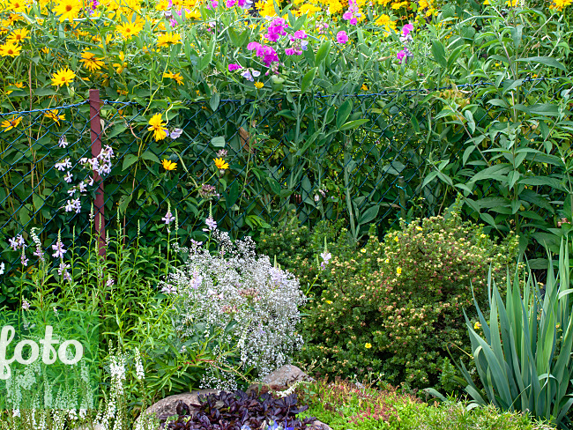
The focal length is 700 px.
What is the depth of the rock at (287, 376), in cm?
290.2
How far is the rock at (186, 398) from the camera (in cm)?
271.5
